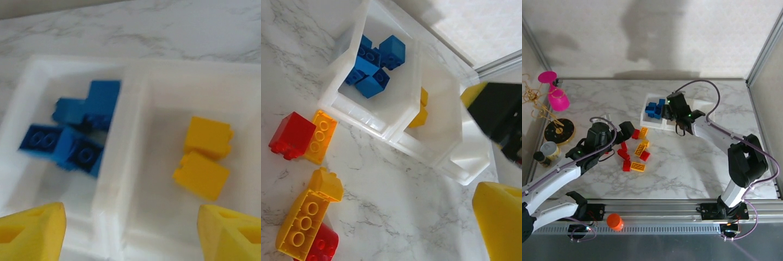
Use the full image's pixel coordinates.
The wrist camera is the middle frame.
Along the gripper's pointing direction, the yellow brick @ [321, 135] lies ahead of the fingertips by 172 millimetres.
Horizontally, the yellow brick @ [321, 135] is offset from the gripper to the left.
